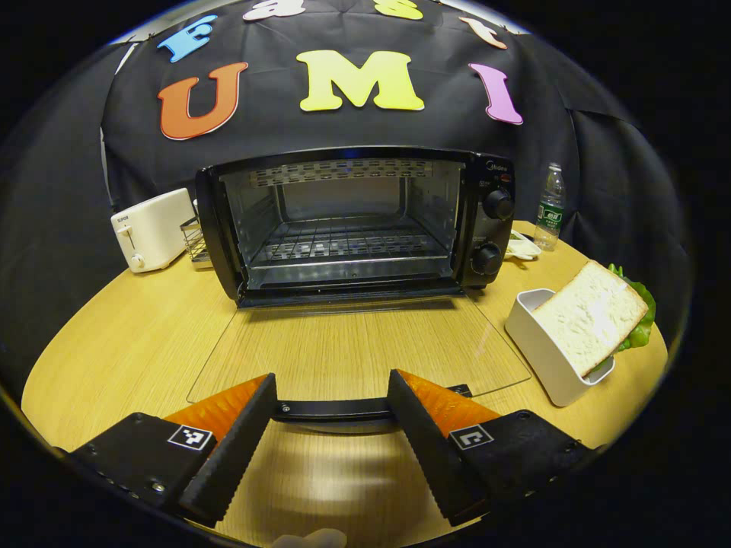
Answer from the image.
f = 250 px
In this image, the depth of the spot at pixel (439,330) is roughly 24.8 centimetres.
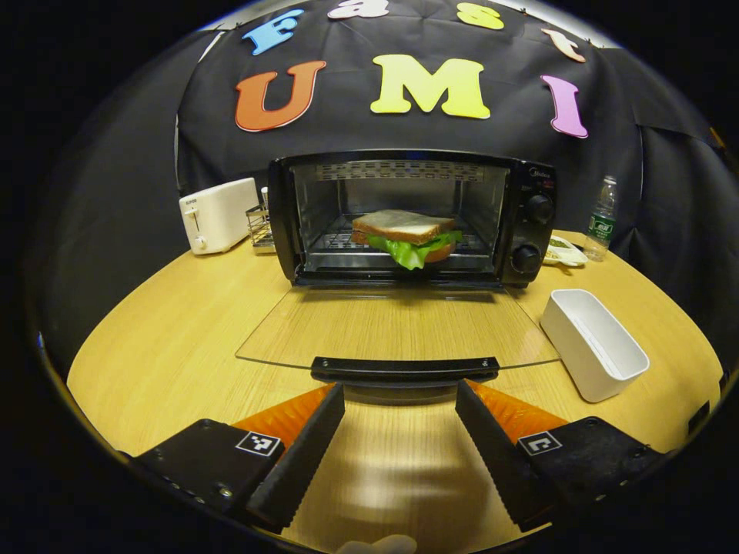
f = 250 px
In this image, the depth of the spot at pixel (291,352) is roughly 23.5 centimetres.
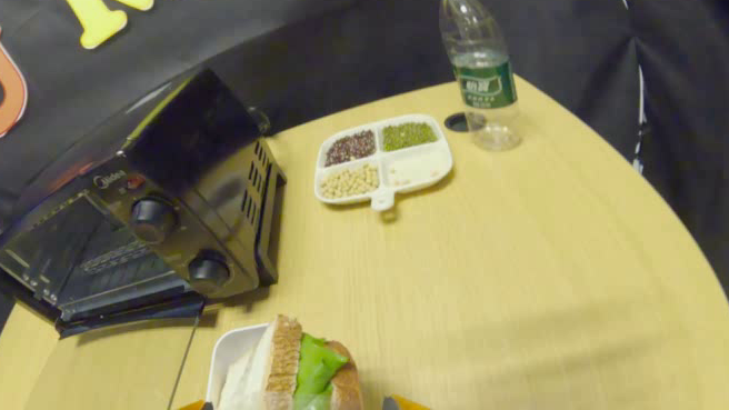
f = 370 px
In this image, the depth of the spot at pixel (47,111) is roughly 51.4 centimetres.
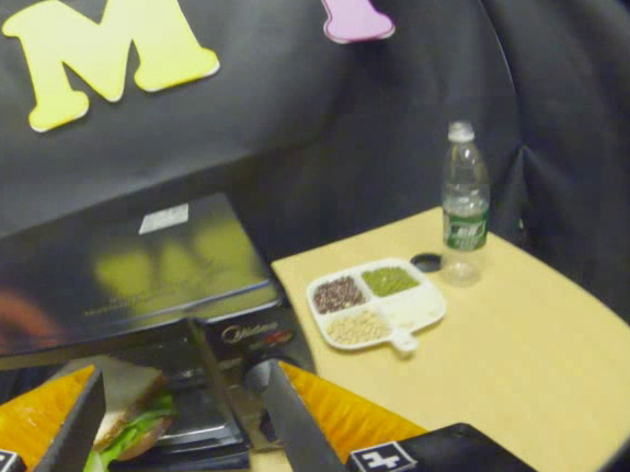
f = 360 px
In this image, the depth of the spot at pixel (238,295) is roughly 19.4 centimetres.
